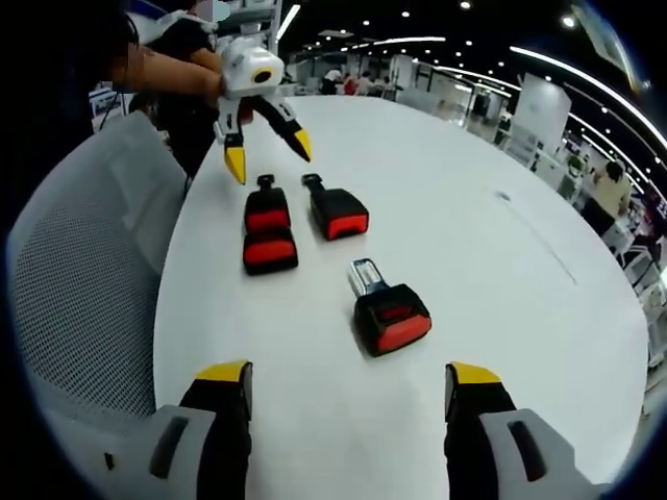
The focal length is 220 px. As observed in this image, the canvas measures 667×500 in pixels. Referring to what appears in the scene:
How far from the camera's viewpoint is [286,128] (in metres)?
0.266

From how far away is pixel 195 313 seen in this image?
0.552 feet

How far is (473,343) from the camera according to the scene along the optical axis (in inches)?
6.52

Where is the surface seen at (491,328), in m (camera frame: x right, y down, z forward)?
(0.151, 0.071, 0.175)

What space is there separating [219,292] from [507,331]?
0.954 ft

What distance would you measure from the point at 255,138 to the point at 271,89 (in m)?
0.291

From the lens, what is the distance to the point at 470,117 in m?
3.948

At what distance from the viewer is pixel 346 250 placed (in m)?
0.233

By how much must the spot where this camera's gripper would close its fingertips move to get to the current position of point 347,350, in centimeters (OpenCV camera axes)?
(0.2, 1.0, 3.6)

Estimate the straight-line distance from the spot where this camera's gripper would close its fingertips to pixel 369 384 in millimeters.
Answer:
41

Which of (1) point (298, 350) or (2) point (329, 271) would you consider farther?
(2) point (329, 271)

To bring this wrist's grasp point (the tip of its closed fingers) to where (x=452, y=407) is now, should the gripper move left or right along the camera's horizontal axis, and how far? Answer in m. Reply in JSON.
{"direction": "right", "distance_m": 0.044}

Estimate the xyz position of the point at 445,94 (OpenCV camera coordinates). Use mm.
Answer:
(2663, -4133, 3972)

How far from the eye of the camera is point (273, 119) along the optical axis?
0.265 metres

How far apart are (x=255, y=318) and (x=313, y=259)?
8.2 cm

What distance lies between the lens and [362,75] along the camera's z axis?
4155mm

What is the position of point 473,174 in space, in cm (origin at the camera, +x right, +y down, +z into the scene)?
(32.2, -20.1, 43.6)

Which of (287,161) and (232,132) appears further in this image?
(287,161)

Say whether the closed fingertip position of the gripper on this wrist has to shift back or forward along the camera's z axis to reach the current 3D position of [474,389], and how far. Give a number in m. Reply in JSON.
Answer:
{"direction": "back", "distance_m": 0.057}

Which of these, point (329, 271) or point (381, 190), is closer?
point (329, 271)

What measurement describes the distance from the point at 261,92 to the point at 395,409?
0.394 metres

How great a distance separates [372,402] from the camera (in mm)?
134

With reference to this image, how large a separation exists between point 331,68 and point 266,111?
600.4 centimetres

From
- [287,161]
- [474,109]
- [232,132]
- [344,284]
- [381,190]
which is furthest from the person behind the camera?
[474,109]

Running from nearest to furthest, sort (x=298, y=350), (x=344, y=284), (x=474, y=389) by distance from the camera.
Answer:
(x=474, y=389) < (x=298, y=350) < (x=344, y=284)

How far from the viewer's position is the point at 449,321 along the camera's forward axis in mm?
181

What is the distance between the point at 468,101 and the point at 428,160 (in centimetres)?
584.3
